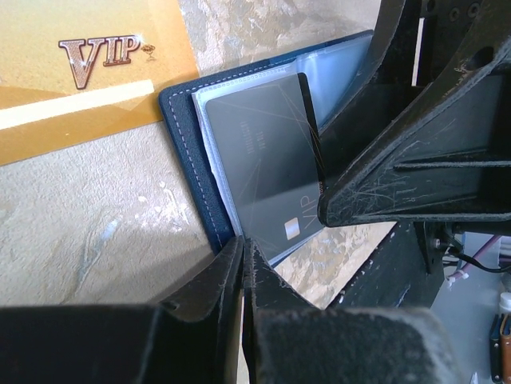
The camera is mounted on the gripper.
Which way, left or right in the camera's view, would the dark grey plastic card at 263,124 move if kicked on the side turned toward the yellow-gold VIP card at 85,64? right
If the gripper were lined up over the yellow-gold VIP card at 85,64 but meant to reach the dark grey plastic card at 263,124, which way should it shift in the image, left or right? right
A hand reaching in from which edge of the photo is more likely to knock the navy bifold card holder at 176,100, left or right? left
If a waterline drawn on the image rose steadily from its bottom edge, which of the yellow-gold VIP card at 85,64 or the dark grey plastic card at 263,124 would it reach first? the dark grey plastic card
